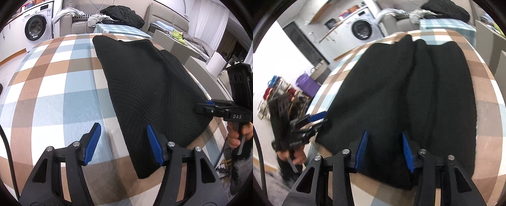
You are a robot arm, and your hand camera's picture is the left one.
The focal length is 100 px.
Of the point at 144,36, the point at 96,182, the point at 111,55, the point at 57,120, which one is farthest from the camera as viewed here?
the point at 144,36

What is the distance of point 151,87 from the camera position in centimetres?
19.7

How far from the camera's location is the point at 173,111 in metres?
0.179

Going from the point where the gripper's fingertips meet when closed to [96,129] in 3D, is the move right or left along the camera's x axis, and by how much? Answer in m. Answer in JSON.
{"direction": "left", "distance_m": 0.029}

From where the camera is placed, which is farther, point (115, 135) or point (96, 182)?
point (115, 135)

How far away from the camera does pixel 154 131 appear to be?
3.92 inches

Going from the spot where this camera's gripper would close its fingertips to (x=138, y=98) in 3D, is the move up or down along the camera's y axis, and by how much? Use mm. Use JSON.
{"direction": "up", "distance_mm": 39}

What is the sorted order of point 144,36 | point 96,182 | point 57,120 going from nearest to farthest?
point 96,182, point 57,120, point 144,36

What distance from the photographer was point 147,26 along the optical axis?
202.3 cm

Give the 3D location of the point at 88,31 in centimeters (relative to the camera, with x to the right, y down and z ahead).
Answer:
(-58.3, -118.9, 128.2)

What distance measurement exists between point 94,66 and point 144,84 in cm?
15.4

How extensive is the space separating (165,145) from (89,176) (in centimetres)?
11.8

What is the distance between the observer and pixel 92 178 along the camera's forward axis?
10.5 centimetres

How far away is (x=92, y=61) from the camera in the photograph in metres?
0.271

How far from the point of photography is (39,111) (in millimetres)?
142

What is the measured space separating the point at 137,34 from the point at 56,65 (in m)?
1.217

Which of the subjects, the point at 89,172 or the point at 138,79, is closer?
the point at 89,172

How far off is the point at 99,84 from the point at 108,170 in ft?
0.576

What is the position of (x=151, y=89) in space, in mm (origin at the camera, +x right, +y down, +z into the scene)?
(58, -23, 192)

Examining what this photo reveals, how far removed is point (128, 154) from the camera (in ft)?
0.463

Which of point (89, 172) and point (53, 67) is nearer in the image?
point (89, 172)

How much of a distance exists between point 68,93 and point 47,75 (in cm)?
10.6

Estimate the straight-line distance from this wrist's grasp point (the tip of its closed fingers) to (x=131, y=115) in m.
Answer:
0.023

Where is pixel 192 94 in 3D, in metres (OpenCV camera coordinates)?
(0.188, -0.017, 0.214)

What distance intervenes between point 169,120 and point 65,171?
20.1cm

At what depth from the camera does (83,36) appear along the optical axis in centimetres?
41.6

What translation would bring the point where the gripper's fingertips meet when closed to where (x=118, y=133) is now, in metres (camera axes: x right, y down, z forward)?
(-0.008, 0.020, 0.030)
